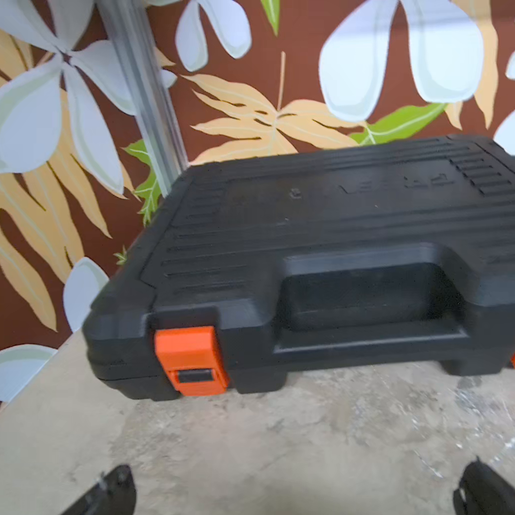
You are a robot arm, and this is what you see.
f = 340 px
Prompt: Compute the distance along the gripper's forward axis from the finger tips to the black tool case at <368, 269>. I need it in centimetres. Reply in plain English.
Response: Along where the gripper points, the separation between its tips and the black tool case at <368, 269> is 14.4 cm.

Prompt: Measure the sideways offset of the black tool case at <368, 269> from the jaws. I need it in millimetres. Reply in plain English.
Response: The arm's lateral step to align the jaws with the black tool case at <368, 269> is 43 mm to the right.

